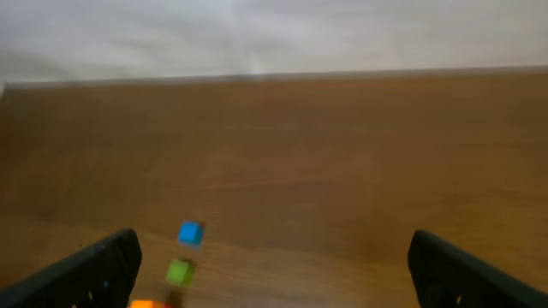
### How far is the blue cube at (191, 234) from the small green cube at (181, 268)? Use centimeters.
5.0 centimetres

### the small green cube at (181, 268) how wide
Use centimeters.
3.6 centimetres

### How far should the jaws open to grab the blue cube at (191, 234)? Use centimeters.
3.3 centimetres

